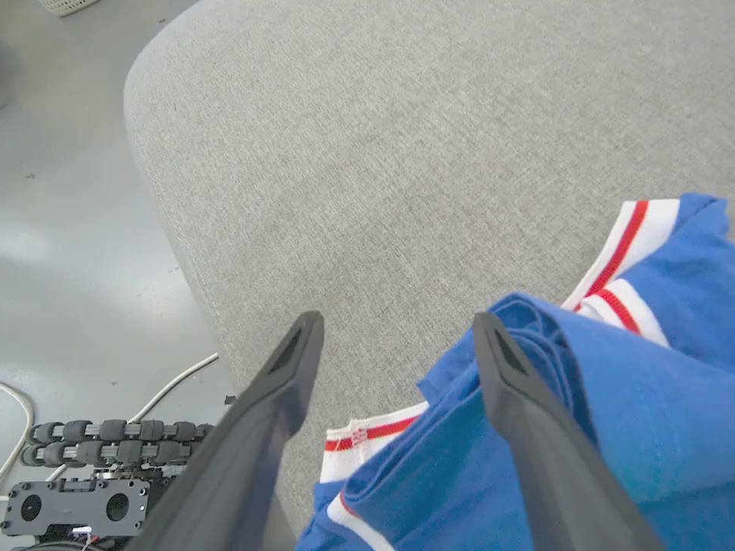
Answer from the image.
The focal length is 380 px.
Which is at a greater distance from the camera, the spot at (306, 94) or the spot at (397, 526)? Answer: the spot at (306, 94)
Depth reading at the spot at (503, 533), in inches? Answer: 5 inches
What is the depth value of the spot at (576, 34), in inches? Answer: 8 inches
Give the depth of the spot at (301, 333) relative to the camera. [inches] Answer: 4 inches
Are the camera and the spot at (235, 45) separated by more than 20 inches? Return a boolean. Answer: false
What's the distance between the spot at (301, 333) and the spot at (576, 34), in inches? Answer: 10 inches
Could you estimate how far the spot at (335, 336) is from the camera, in inches? Answer: 7 inches
